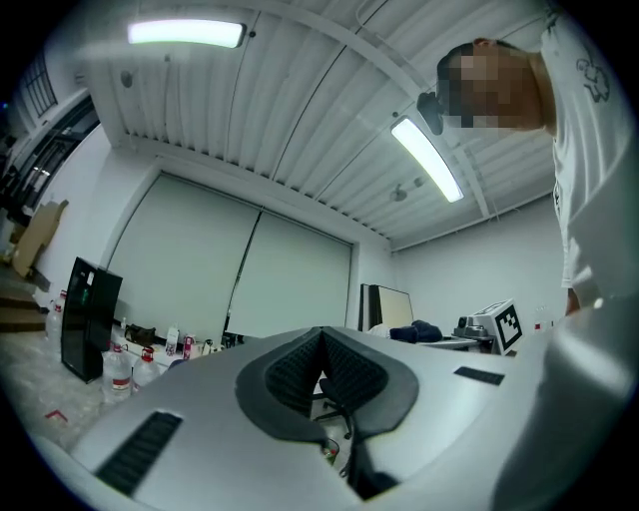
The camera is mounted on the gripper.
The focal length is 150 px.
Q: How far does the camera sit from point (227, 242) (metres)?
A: Approx. 1.86 m
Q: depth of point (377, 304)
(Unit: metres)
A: Approx. 2.18 m
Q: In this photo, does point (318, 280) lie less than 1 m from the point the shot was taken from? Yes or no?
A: No
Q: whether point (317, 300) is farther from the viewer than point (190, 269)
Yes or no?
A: Yes
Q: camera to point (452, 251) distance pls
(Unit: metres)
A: Approx. 2.12 m
